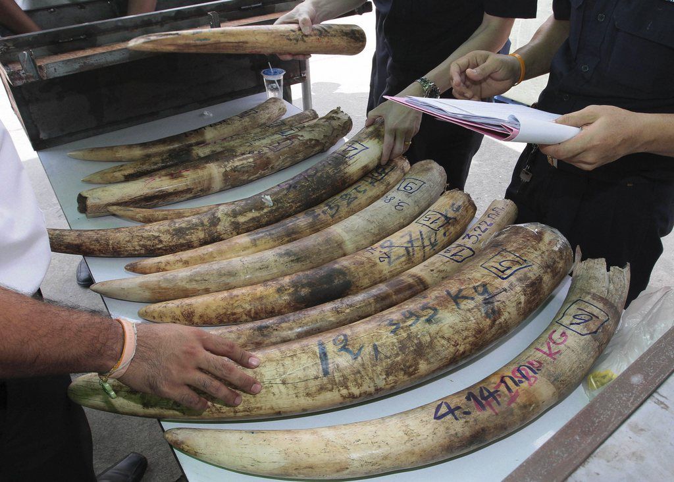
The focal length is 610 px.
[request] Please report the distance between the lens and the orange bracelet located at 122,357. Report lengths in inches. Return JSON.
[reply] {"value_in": 23.6}
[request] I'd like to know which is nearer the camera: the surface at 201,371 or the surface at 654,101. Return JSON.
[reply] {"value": "surface at 201,371"}
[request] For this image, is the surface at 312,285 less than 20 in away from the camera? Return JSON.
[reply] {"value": false}
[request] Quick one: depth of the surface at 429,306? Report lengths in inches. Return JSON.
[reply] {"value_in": 26.9}
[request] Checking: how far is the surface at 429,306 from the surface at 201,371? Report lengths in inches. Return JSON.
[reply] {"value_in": 10.1}
